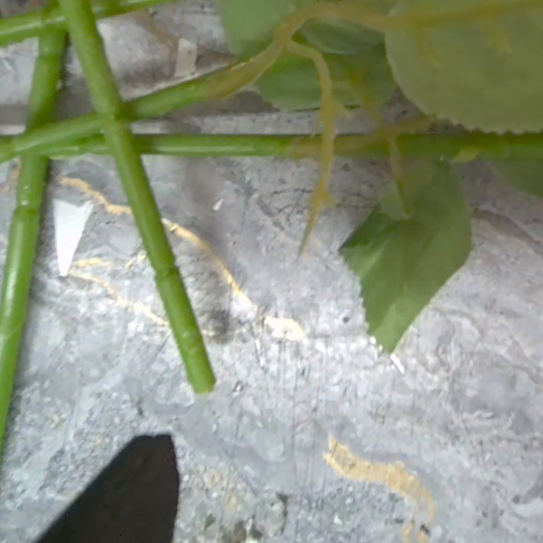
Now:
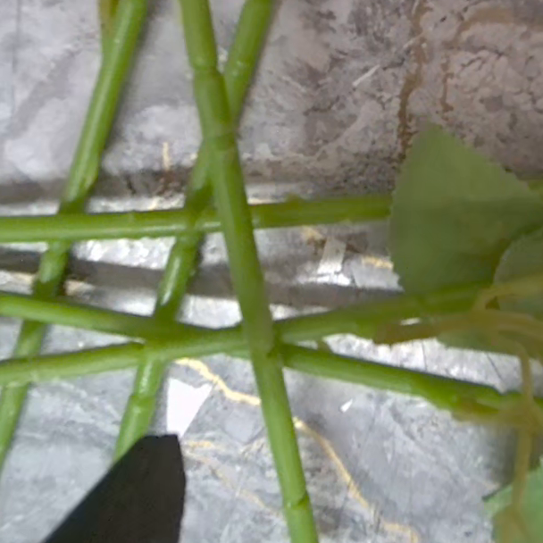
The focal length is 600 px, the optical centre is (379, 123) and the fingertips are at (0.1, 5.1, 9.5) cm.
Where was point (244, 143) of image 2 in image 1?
out of view
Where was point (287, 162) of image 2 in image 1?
out of view
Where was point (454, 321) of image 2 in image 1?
[269, 53]
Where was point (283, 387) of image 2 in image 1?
[140, 161]
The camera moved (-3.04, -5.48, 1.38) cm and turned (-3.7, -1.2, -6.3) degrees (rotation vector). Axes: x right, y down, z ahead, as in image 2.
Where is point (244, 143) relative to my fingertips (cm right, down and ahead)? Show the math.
Same point in image 1: out of view, so can't triangulate
Depth ≈ 12.3 cm
Right of the camera = (x - centre x) * depth / focal length = (244 - 379) * 12.3 / 600 = -2.8 cm
Down from the camera = (y - centre y) * depth / focal length = (143 - 123) * 12.3 / 600 = 0.4 cm
Offset = (right, down, depth) - fingertips = (-2.8, 0.4, 12.3) - (0.1, 5.1, 9.5) = (-2.9, -4.7, 2.8) cm
Between the fingers? no
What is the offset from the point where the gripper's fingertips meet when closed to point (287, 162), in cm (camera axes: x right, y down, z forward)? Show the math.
Same point in image 1: out of view, so can't triangulate
Depth ≈ 12.4 cm
Right of the camera = (x - centre x) * depth / focal length = (287 - 379) * 12.4 / 600 = -1.9 cm
Down from the camera = (y - centre y) * depth / focal length = (162 - 123) * 12.4 / 600 = 0.8 cm
Offset = (right, down, depth) - fingertips = (-1.9, 0.8, 12.4) - (0.1, 5.1, 9.5) = (-2.0, -4.3, 2.9) cm
Between the fingers? no
